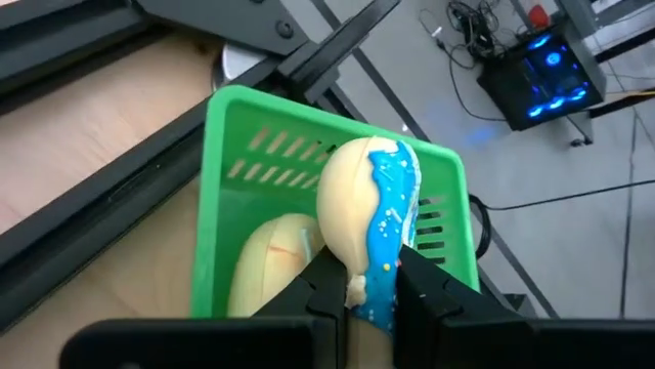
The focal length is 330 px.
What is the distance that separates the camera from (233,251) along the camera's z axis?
5.34 inches

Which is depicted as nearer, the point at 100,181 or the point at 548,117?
the point at 100,181

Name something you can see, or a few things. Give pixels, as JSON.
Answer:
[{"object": "green basket", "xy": [220, 185]}]

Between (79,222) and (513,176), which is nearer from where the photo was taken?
(79,222)

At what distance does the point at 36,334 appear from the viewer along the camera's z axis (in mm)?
105

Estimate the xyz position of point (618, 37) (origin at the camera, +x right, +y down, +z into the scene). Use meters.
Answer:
(1.926, -1.004, 2.193)

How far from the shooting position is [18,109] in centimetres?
11.5

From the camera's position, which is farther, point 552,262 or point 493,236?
point 552,262

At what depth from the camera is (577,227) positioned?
229.8cm

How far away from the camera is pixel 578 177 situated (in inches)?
98.27

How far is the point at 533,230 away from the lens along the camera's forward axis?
1.96m

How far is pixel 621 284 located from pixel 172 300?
3.34 m

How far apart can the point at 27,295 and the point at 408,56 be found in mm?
1785

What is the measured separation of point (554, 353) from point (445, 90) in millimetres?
1917

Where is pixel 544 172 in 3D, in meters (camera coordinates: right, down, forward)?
(1.442, -0.103, 2.208)

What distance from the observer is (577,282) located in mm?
2118

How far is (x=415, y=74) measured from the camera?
1.66m

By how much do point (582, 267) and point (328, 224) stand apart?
2761mm
